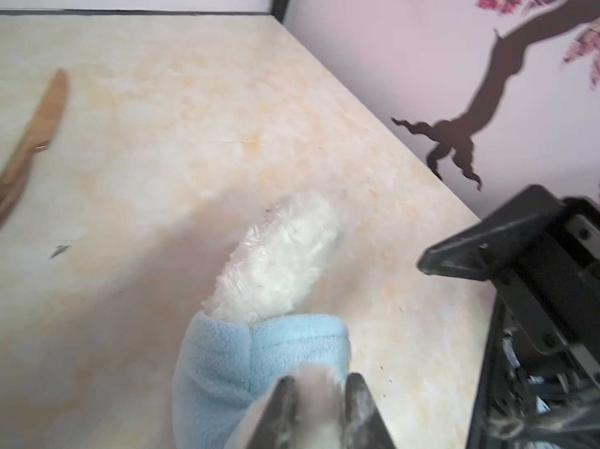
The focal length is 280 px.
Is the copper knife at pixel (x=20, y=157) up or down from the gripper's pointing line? To aim directly at the copper knife at pixel (x=20, y=157), the end effector must shift, in its own frame, up.
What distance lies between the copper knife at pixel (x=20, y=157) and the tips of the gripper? The fingertips are 12.9 inches from the copper knife at pixel (x=20, y=157).
